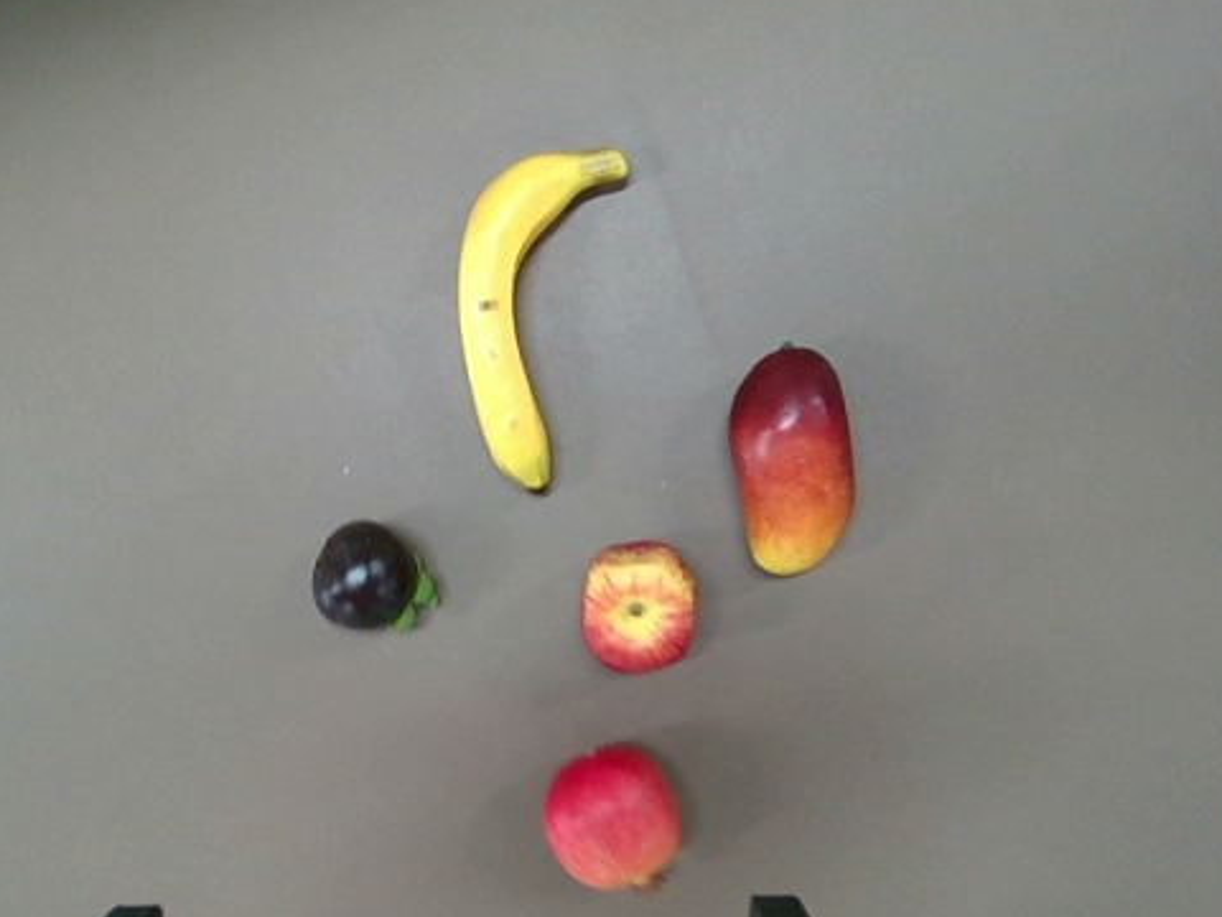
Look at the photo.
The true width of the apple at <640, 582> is 2.3 in.
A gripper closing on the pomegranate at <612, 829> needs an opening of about 3.0 in.
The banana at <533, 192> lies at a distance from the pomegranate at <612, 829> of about 13.7 in.
